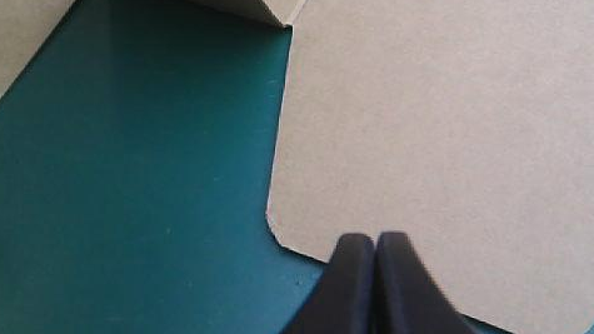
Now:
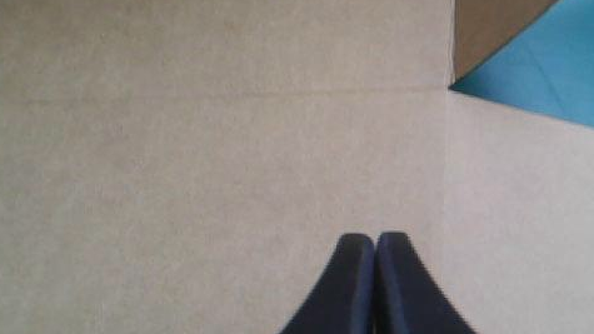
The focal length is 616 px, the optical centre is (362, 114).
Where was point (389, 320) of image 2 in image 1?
on the gripper
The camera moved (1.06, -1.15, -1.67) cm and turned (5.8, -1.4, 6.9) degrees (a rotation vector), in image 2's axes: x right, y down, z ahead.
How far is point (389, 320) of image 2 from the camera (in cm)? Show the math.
Same point in image 1: it moves with the camera, so can't triangulate
Depth ~ 8.9 cm
